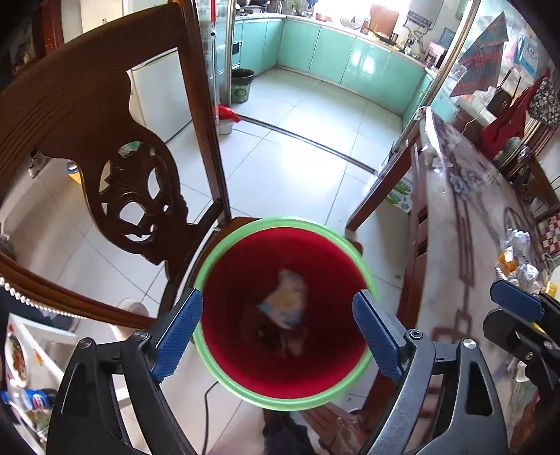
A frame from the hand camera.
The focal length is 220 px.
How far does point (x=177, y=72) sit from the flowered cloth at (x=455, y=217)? roughly 149.8 centimetres
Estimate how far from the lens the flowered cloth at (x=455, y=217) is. roughly 25.0 centimetres
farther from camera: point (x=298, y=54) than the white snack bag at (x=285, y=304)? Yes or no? yes
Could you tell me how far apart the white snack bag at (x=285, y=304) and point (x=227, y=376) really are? roughly 19.9 centimetres
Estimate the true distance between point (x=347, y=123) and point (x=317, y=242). roughly 174.7 centimetres
